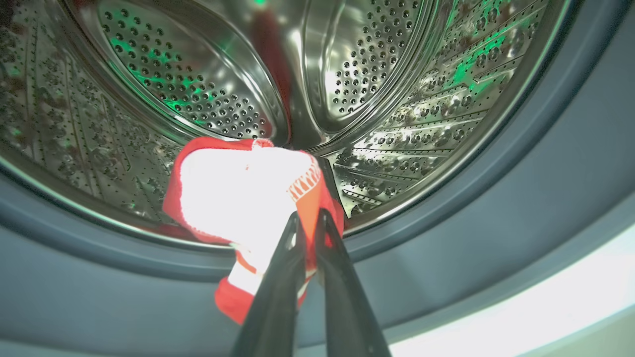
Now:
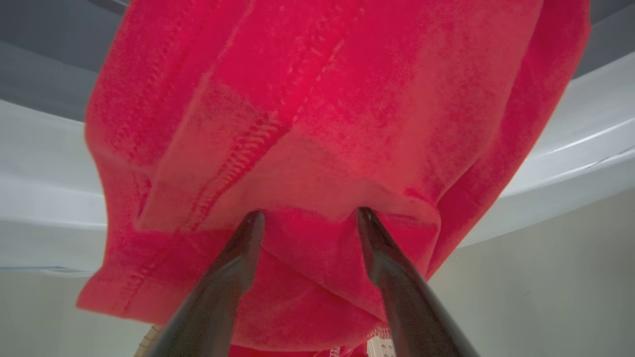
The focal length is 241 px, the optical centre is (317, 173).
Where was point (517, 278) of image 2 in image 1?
out of view
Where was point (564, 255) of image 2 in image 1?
out of view
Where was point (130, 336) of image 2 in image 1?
out of view
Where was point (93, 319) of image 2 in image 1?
out of view
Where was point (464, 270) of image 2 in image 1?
out of view
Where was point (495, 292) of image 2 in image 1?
out of view
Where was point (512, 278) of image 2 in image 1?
out of view
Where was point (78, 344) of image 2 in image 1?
out of view
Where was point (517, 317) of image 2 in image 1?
out of view
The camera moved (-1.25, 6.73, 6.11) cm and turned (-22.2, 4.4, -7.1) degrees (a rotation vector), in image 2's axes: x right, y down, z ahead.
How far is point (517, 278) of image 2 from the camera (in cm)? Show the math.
In image 1: out of view, so can't triangulate
Estimated depth ~ 37.0 cm
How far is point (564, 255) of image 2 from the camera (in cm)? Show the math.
In image 1: out of view, so can't triangulate
Estimated depth ~ 39.8 cm
